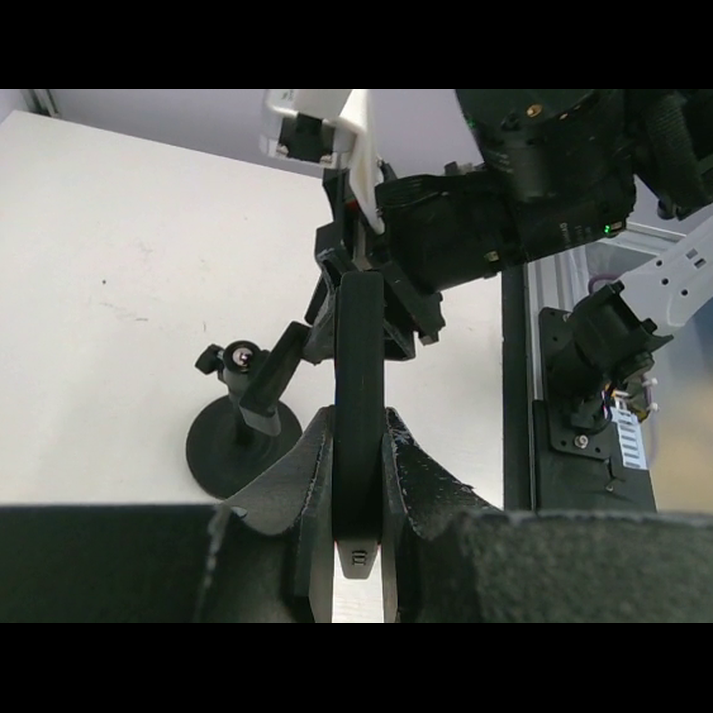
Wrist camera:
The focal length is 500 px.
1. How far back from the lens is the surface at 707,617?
About 1.2in
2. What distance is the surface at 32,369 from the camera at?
About 19.8in
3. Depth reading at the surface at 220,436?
About 18.8in
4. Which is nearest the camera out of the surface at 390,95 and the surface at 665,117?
The surface at 665,117
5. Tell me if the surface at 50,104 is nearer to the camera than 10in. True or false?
False
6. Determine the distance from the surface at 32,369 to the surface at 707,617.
About 23.2in
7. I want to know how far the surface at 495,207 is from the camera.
About 9.6in
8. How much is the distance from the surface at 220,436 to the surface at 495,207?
About 13.5in
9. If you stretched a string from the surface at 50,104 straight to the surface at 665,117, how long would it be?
About 32.4in
